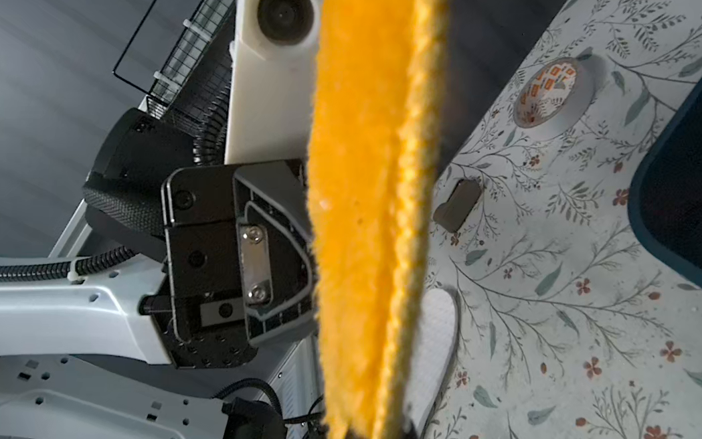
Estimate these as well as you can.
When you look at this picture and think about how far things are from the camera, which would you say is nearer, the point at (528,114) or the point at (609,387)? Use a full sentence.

The point at (528,114) and the point at (609,387) differ in depth, and the closer of them is the point at (609,387).

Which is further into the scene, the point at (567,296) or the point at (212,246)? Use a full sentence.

Of the point at (567,296) and the point at (212,246), the one sitting further away is the point at (567,296).

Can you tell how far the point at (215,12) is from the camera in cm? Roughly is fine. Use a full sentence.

In camera coordinates, the point at (215,12) has a depth of 58 centimeters.

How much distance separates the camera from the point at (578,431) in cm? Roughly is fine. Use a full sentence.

In this image, the depth of the point at (578,431) is roughly 31 centimeters.

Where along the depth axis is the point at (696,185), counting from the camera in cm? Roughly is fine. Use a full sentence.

The camera sees the point at (696,185) at a depth of 28 centimeters.

